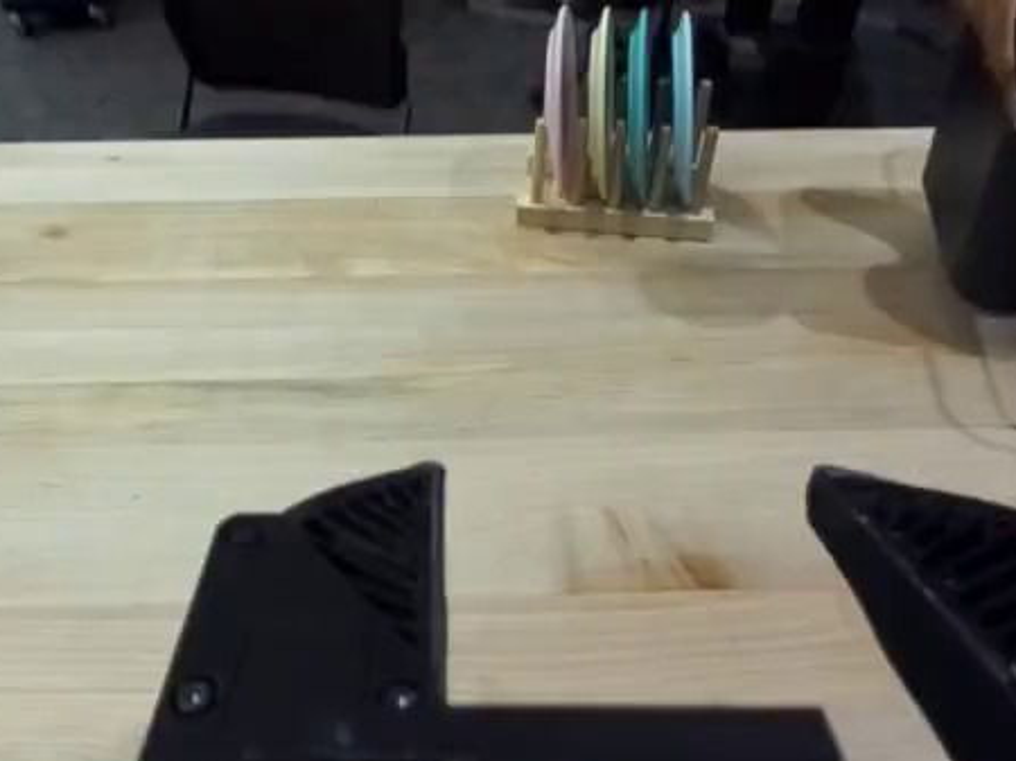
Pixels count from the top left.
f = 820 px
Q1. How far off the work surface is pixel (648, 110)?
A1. 3.4 inches.

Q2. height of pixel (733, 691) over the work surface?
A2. 0.0 inches.

